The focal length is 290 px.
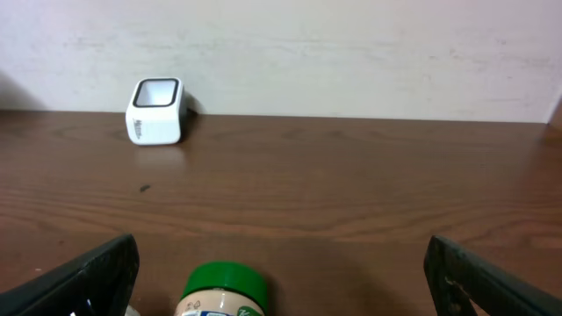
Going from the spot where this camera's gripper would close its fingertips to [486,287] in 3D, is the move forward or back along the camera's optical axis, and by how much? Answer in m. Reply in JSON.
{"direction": "back", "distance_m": 0.027}

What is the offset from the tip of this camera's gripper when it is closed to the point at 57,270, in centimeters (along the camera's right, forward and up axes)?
(-5.5, -2.4, 0.6)

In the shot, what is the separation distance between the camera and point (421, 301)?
0.258 metres

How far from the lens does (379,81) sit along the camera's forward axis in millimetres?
572

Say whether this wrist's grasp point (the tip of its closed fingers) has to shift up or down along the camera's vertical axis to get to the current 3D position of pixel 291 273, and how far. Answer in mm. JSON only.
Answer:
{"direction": "down", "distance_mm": 81}

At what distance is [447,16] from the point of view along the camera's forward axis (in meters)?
0.506

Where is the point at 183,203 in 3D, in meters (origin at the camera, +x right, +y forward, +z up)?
(-0.125, 0.372, -0.061)

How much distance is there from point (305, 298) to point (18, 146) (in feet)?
1.820

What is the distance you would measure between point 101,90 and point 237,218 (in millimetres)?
470

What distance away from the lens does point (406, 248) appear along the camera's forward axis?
12.23 inches

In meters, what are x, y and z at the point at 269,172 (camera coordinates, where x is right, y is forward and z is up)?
(-0.014, 0.435, -0.024)

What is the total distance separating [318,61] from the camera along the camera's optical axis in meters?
0.557

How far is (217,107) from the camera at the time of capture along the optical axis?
61.6 cm

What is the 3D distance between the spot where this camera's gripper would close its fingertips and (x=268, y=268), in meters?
0.209

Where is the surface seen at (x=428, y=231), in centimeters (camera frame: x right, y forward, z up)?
(17.7, 33.3, -8.8)

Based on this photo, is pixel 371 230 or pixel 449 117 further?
pixel 449 117

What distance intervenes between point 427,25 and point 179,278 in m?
0.567

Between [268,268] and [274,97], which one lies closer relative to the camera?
[268,268]

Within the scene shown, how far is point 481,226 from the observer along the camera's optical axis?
340 mm

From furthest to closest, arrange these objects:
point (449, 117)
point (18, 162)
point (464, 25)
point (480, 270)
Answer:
1. point (449, 117)
2. point (464, 25)
3. point (18, 162)
4. point (480, 270)

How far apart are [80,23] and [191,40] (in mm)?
214

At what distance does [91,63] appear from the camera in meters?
0.577

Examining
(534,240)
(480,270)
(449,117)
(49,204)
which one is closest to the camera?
(480,270)

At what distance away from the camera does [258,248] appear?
30.9 centimetres

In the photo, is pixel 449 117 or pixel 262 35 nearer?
pixel 262 35

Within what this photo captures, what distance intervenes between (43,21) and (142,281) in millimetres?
561

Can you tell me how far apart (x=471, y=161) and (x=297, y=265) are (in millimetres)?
361
